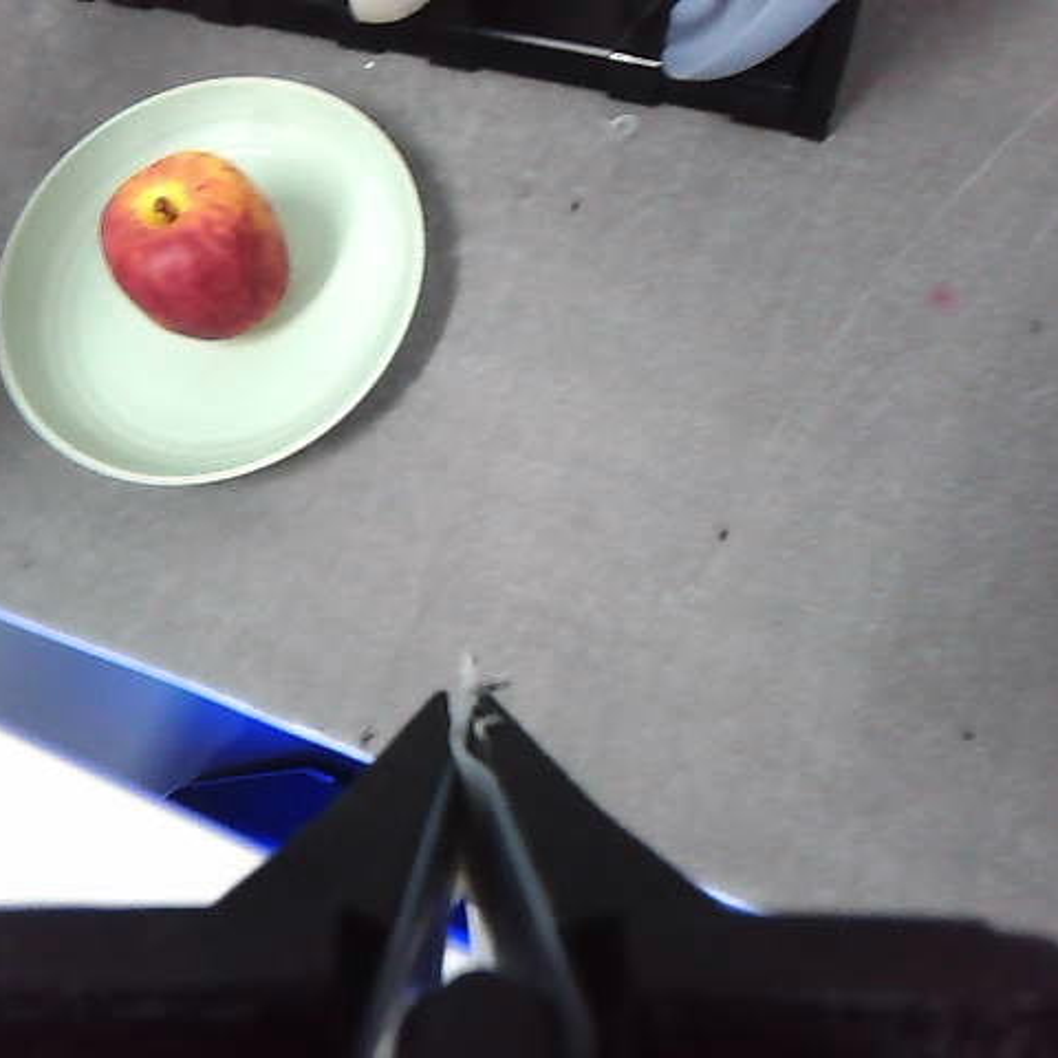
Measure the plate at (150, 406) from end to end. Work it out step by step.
Physical span: about 20.3 cm
Opposite edges: (18, 408), (400, 154)
Span in the image = sqrt((400 - 18)^2 + (408 - 154)^2) = 459 px
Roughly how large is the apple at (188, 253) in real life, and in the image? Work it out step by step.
Physical span: about 6.9 cm
Opposite edges: (132, 301), (261, 193)
Span in the image = sqrt((261 - 132)^2 + (301 - 193)^2) = 168 px
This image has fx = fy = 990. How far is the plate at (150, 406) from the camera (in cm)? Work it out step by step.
Depth = focal length * physical span / span in the image = 990 * 20.3 / 459 = 43.8 cm
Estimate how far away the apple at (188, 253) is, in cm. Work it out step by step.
Depth = focal length * physical span / span in the image = 990 * 6.9 / 168 = 40.7 cm
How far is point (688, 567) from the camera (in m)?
0.40
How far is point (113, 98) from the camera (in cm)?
51.0
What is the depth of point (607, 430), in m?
0.42
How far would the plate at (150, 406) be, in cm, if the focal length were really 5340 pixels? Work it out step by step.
Depth = focal length * physical span / span in the image = 5340 * 20.3 / 459 = 236.2 cm
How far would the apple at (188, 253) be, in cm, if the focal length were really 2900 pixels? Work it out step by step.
Depth = focal length * physical span / span in the image = 2900 * 6.9 / 168 = 119.1 cm
